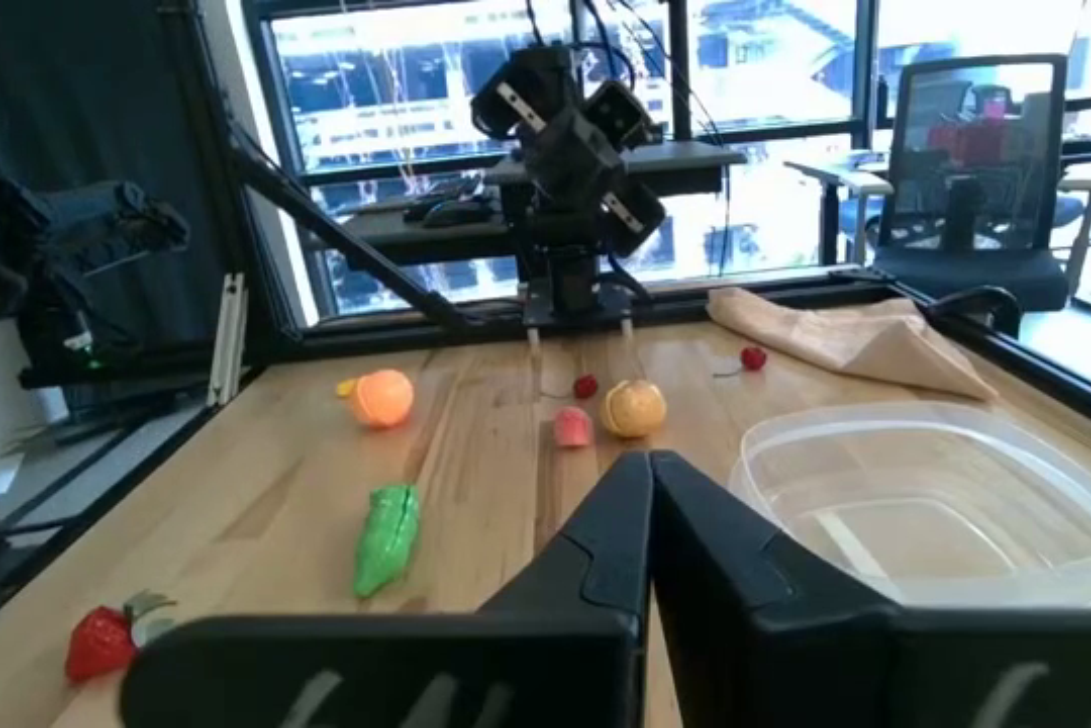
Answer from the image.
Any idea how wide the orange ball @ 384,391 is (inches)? 2.1
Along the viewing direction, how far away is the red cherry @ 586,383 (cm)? 61.6
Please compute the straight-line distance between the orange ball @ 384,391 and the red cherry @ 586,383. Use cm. 18.3
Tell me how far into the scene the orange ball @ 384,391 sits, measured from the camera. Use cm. 55.9
